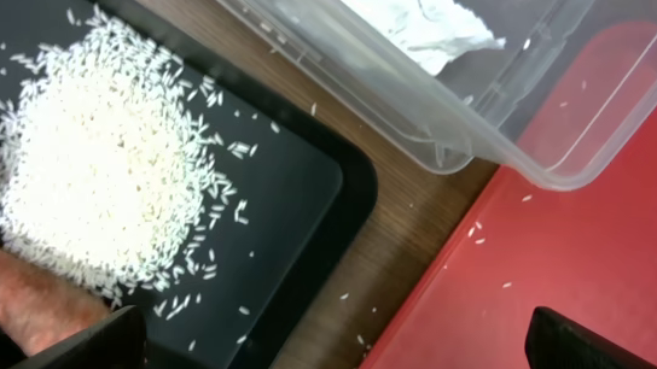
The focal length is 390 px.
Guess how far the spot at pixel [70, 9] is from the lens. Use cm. about 20.1 centimetres
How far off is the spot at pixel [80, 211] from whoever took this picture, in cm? about 21.3 centimetres
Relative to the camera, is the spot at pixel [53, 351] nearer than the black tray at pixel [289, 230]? yes
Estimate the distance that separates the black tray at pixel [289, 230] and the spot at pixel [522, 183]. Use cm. about 15.5 centimetres
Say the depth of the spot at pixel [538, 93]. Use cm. about 23.6 centimetres
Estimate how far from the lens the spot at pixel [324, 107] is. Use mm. about 229 millimetres
